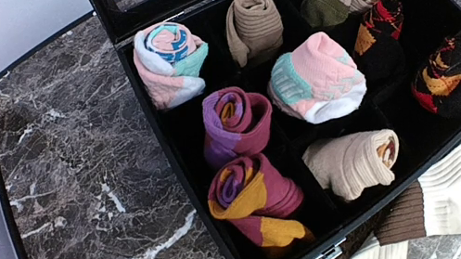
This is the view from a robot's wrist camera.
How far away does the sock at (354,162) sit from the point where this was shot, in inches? It's roughly 8.8in from the lens.
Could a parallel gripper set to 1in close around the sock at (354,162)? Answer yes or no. no
